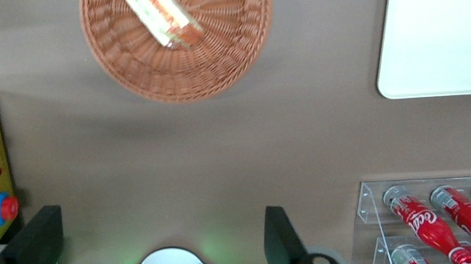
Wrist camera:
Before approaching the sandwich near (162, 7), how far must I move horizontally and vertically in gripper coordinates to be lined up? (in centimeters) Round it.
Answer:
3 left, 13 up
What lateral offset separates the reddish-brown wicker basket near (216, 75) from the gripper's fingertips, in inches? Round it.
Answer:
2 right
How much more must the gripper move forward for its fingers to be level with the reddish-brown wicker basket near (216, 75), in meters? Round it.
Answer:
0.43
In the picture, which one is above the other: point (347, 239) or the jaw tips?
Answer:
the jaw tips
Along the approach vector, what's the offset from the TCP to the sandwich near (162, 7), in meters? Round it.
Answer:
0.34
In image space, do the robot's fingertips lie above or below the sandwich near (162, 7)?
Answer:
below
